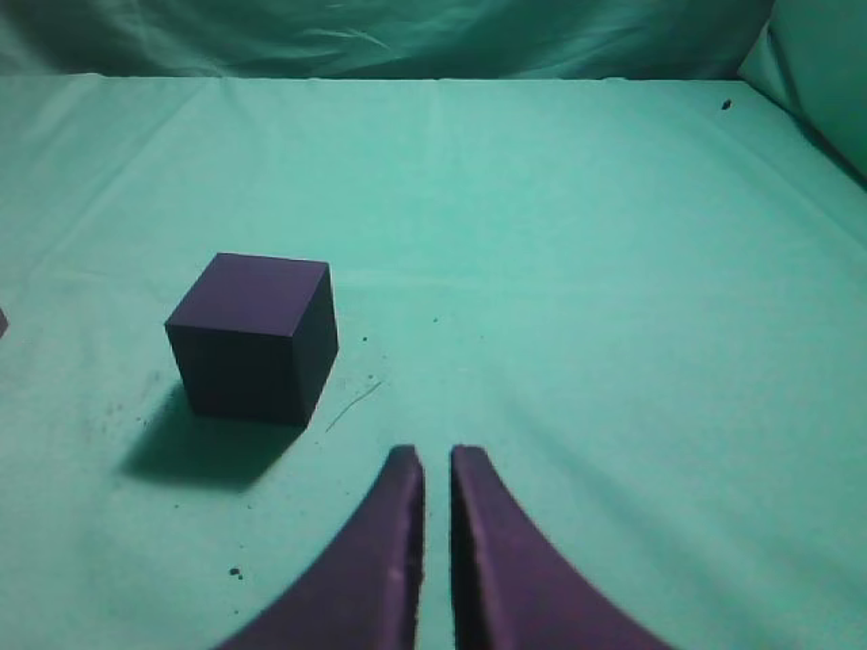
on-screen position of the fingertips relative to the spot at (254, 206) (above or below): Below
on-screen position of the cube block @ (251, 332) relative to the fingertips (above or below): Above
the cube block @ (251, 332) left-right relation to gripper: Left
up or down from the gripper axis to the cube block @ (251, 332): Down
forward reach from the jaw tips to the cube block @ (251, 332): 13.5 centimetres
